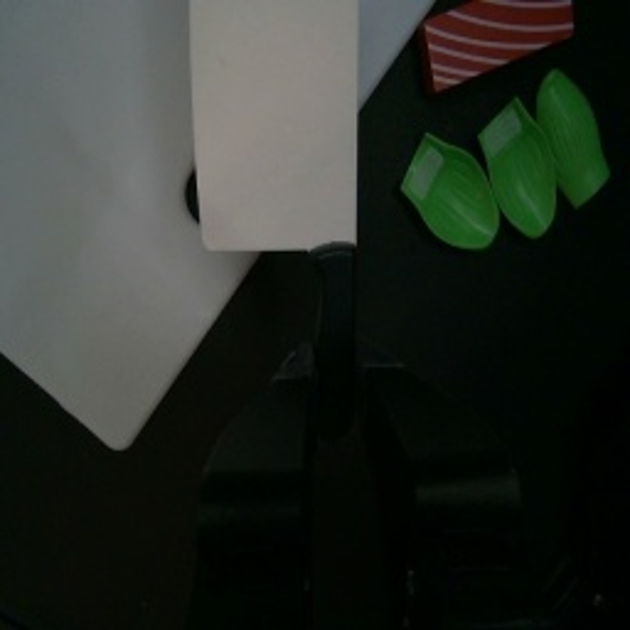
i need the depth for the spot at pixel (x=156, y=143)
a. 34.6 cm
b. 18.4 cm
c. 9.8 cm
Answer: b
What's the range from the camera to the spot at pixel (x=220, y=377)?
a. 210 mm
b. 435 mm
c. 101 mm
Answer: a
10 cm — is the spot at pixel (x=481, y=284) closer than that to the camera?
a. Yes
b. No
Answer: b
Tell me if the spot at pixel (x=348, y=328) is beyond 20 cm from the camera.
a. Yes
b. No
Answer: b
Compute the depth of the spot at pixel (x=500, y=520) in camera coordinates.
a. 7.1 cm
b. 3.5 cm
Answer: a
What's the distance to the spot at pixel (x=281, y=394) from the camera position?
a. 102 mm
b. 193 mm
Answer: a
